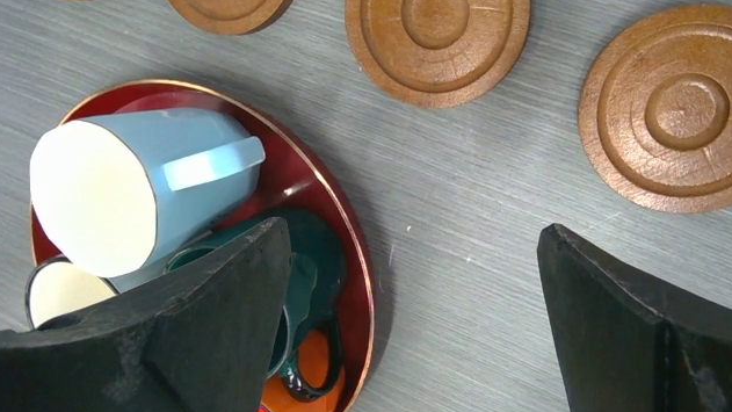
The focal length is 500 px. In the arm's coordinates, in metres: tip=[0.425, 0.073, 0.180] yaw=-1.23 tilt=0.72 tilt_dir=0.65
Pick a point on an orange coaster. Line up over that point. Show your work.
Orange coaster: pixel (437, 11)
Where the gripper would land: (489, 149)
Gap right in the picture ≈ -0.030 m
Gap up in the picture ≈ 0.081 m
Picture right, in the arm's axes = (cos(yaw), sin(yaw)) = (cos(-1.23), sin(-1.23)) = (0.334, -0.942)
Picture up, in the arm's axes = (-sin(yaw), cos(yaw)) = (0.942, 0.334)
Move = gap right · picture right + gap up · picture up = -0.030 · (0.334, -0.942) + 0.081 · (0.942, 0.334) = (0.066, 0.055) m
New position = tip + move = (0.425, 0.073) + (0.066, 0.055) = (0.491, 0.128) m
Length of the move = √(0.066² + 0.055²) = 0.086 m
Lined up already (within 0.02 m)? 0.086 ≥ 0.02, so no
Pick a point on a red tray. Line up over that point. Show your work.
Red tray: pixel (297, 182)
Where the gripper would land: (489, 149)
Gap right in the picture ≈ -0.130 m
Gap up in the picture ≈ -0.027 m
Picture right, in the arm's axes = (cos(yaw), sin(yaw)) = (cos(-1.23), sin(-1.23)) = (0.334, -0.942)
Picture up, in the arm's axes = (-sin(yaw), cos(yaw)) = (0.942, 0.334)
Move = gap right · picture right + gap up · picture up = -0.130 · (0.334, -0.942) + (-0.027) · (0.942, 0.334) = (-0.069, 0.113) m
New position = tip + move = (0.425, 0.073) + (-0.069, 0.113) = (0.356, 0.186) m
Length of the move = √((-0.069)² + 0.113²) = 0.132 m
Lined up already (within 0.02 m)? 0.132 ≥ 0.02, so no
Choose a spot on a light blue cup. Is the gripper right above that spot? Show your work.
Light blue cup: pixel (140, 175)
Where the gripper would land: (489, 149)
Gap right in the picture ≈ -0.152 m
Gap up in the picture ≈ -0.001 m
Picture right, in the arm's axes = (cos(yaw), sin(yaw)) = (cos(-1.23), sin(-1.23)) = (0.334, -0.942)
Picture up, in the arm's axes = (-sin(yaw), cos(yaw)) = (0.942, 0.334)
Move = gap right · picture right + gap up · picture up = -0.152 · (0.334, -0.942) + (-0.001) · (0.942, 0.334) = (-0.052, 0.143) m
New position = tip + move = (0.425, 0.073) + (-0.052, 0.143) = (0.373, 0.216) m
Length of the move = √((-0.052)² + 0.143²) = 0.152 m
Lined up (within 0.02 m)? 0.152 ≥ 0.02, so no
